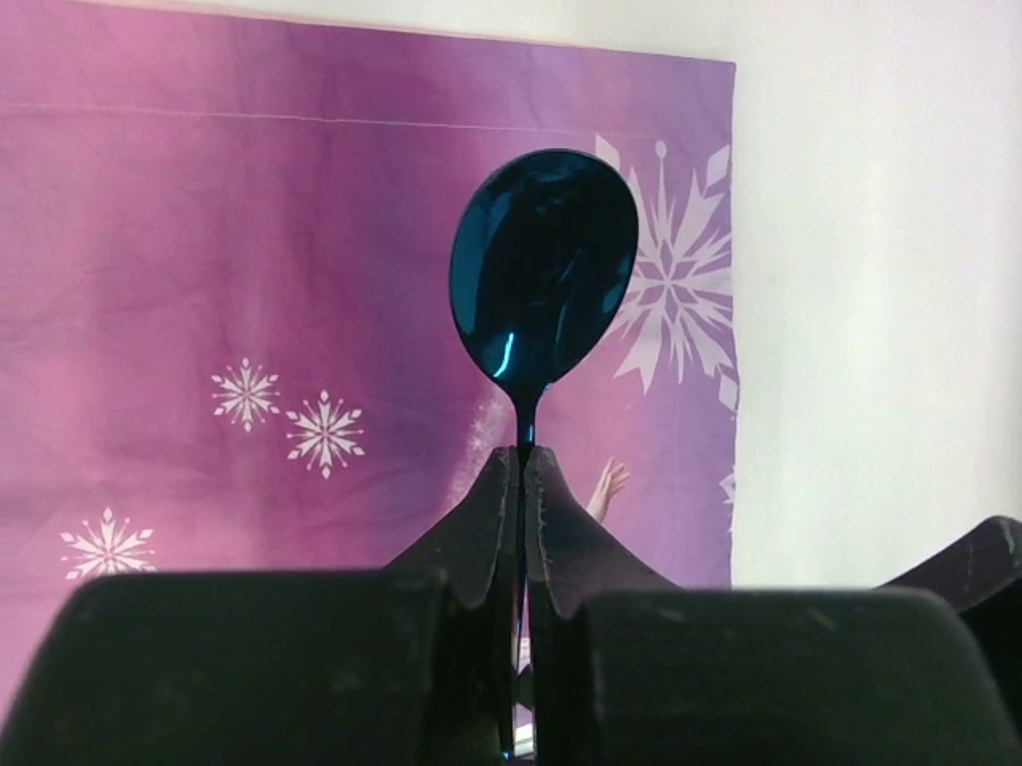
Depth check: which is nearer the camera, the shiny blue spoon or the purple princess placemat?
The shiny blue spoon.
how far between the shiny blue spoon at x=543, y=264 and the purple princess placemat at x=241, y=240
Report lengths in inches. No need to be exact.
~9 in.
